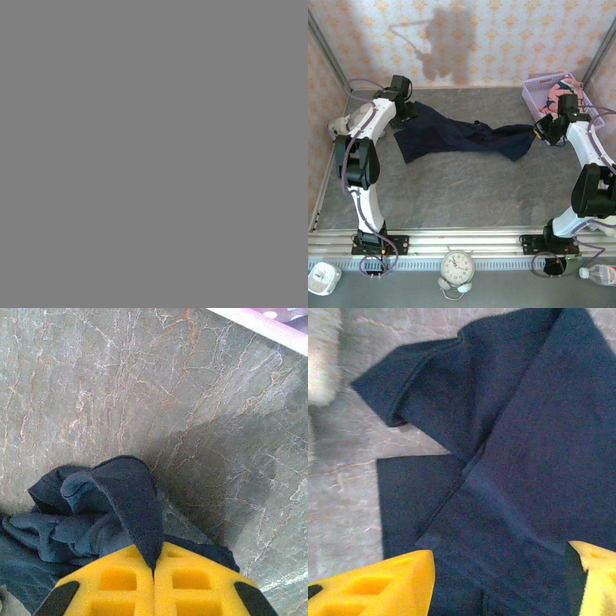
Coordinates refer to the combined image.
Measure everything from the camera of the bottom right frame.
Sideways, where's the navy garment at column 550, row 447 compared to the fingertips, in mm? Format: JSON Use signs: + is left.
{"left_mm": -42}
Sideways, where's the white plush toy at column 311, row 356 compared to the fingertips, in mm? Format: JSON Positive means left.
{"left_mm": 119}
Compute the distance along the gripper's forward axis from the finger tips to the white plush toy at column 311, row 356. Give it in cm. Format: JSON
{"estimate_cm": 10}
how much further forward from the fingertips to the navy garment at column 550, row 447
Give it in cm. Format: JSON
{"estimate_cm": 13}
